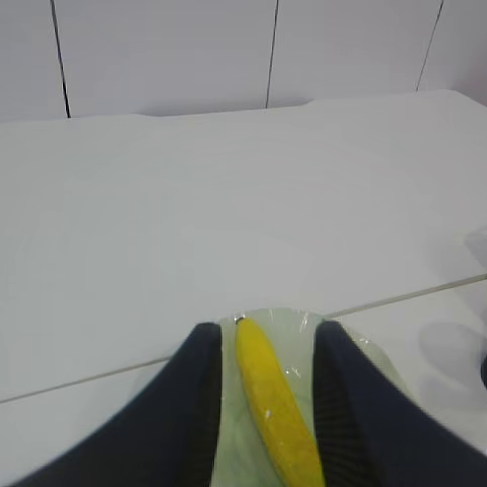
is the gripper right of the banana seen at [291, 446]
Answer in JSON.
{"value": false}
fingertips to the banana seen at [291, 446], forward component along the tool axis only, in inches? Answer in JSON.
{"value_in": 8.4}
